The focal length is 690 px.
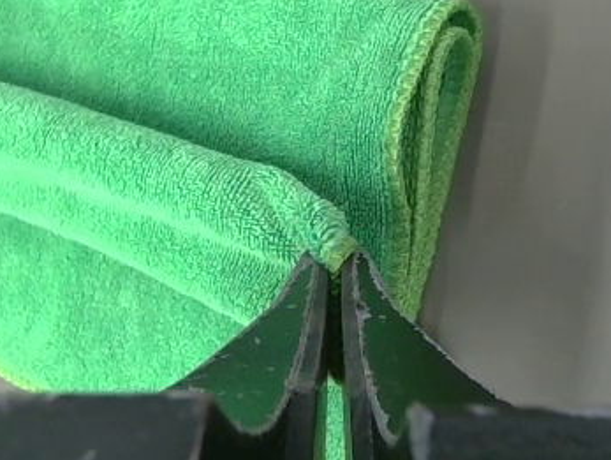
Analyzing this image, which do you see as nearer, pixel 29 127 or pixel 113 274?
pixel 29 127

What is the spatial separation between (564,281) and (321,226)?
6.3 cm

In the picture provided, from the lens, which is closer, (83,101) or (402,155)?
(402,155)

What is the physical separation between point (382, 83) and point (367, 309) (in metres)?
0.067

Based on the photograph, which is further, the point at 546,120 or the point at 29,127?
the point at 29,127

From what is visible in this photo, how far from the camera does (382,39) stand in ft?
0.521

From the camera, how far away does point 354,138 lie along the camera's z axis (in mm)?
161

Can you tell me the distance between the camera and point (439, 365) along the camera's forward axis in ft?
0.284

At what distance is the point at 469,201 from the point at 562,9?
0.053 metres

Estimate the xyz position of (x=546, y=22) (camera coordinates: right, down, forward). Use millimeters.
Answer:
(60, -52, 165)

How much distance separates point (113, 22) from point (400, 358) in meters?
0.161

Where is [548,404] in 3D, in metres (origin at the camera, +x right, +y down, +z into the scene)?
(0.059, 0.042, 0.166)

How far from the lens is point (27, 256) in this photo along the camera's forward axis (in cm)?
24.0

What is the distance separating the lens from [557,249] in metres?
0.165

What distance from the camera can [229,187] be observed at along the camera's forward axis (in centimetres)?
15.9

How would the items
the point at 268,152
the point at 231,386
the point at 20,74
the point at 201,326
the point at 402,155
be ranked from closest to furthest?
the point at 231,386
the point at 402,155
the point at 268,152
the point at 201,326
the point at 20,74

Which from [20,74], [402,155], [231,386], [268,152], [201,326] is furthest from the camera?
[20,74]

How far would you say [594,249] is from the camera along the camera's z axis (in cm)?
16.1

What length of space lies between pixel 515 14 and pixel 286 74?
2.39 inches

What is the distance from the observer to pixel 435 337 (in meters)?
0.179

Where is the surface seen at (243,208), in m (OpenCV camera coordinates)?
(-0.014, -0.005, 0.157)

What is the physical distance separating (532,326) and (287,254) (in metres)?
0.064

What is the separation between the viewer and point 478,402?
7.5 cm
